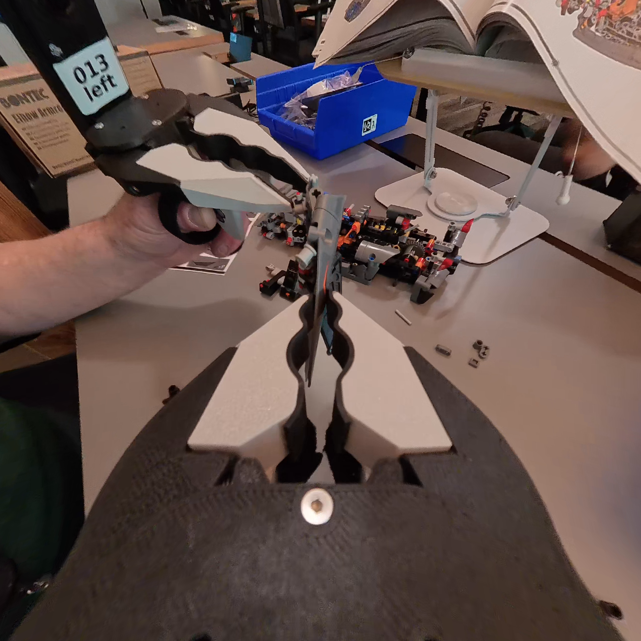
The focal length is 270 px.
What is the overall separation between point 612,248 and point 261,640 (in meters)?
0.52

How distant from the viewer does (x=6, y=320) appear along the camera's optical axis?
26.9 cm

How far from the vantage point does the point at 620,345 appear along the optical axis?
0.27 metres

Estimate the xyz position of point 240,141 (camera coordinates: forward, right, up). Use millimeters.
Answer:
(165, -49, 110)

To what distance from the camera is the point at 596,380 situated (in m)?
0.25

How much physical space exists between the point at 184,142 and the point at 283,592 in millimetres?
247

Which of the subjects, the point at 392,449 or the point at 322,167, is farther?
the point at 322,167

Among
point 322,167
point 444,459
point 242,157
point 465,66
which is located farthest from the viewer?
point 322,167

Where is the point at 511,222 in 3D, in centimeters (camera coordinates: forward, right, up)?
(39.2, 27.8, 14.2)

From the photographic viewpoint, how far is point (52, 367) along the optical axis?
372 millimetres

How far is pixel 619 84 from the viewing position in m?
0.21

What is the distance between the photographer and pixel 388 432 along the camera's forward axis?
0.07 metres

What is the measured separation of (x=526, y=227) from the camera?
1.260 ft

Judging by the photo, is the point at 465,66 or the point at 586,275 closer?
the point at 465,66

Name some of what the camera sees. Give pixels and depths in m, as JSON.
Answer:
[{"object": "white label", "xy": [90, 77], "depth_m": 0.170}]

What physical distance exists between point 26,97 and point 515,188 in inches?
33.34

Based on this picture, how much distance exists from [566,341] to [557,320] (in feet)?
0.09

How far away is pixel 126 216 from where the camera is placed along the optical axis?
0.23m
